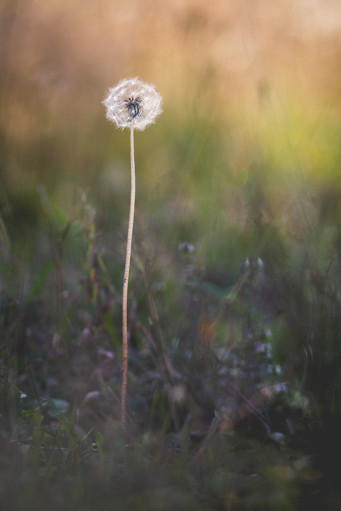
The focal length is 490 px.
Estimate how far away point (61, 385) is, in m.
0.413
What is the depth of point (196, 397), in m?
0.386
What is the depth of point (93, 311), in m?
0.431
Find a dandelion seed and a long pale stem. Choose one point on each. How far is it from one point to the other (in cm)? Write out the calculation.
Dandelion seed: at (132, 116), depth ~ 32.0 cm
Long pale stem: at (126, 295), depth ~ 30.2 cm
Gap in the image plane ~ 11.6 cm
Depth gap = 32.0 - 30.2 = 1.8 cm
Total distance = sqrt(gap in the image plane**2 + depth gap**2) = sqrt(11.6**2 + 1.8**2) = 11.7 cm
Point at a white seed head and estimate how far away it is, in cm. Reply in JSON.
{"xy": [132, 103], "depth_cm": 32.5}
